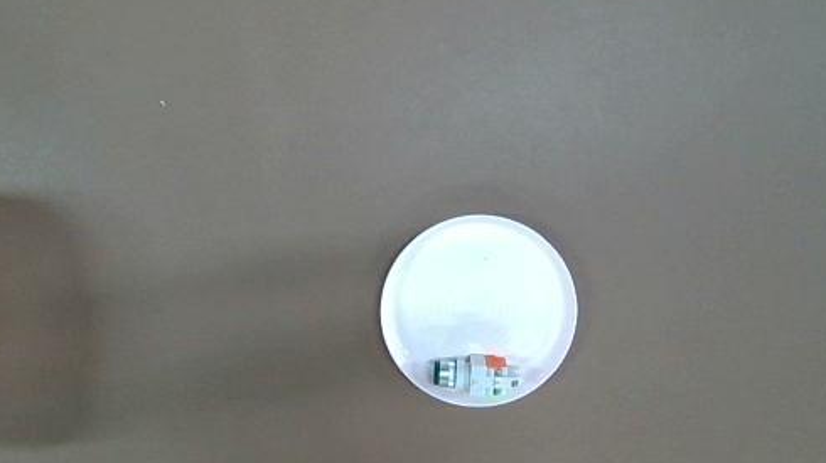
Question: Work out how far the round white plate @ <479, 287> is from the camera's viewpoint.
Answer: Roughly 62.4 centimeters

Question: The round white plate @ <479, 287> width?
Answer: Roughly 18.7 centimeters

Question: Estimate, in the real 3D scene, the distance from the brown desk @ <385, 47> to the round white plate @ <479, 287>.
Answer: Roughly 24.0 centimeters

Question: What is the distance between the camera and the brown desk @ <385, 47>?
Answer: Roughly 60.3 centimeters

